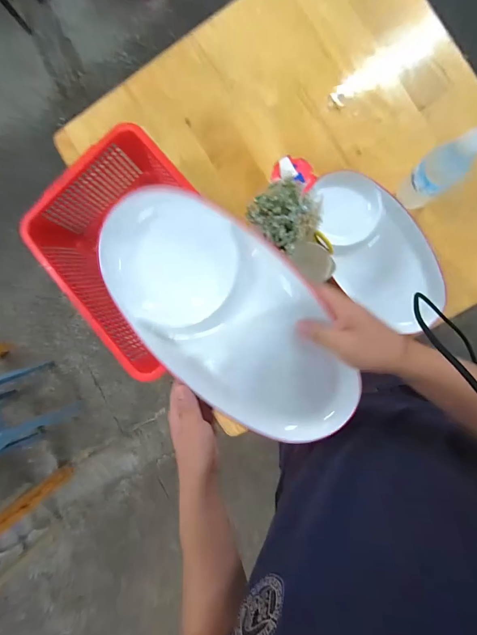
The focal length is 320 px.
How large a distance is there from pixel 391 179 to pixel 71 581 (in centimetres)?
212.8

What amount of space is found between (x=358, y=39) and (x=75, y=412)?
5.147ft

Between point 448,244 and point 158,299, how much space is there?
0.59 metres

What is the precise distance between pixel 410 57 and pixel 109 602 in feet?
7.25

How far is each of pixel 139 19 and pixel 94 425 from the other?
179.8 cm

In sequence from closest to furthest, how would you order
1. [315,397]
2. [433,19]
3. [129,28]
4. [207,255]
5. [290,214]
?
[207,255] < [315,397] < [290,214] < [433,19] < [129,28]

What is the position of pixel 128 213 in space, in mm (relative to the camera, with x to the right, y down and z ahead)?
(-108, -102, 317)

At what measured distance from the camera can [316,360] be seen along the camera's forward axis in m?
0.38

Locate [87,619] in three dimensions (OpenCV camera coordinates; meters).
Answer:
(-0.693, 1.386, 1.478)

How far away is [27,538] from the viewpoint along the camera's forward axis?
1.51m

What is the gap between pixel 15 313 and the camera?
60.32 inches

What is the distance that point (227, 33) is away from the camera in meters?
0.65

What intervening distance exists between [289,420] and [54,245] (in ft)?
1.78

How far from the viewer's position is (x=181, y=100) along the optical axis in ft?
2.19

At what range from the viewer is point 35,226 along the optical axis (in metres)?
0.59

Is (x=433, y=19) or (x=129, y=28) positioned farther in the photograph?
(x=129, y=28)

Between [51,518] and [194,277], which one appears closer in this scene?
[194,277]

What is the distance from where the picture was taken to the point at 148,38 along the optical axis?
1.40 meters

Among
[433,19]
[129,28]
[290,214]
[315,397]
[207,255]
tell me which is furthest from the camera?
[129,28]

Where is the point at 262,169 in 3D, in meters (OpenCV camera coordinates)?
(0.051, -0.306, 0.668)

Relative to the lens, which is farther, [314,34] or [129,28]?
[129,28]

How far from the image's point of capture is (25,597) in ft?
5.05

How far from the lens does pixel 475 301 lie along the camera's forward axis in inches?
24.18
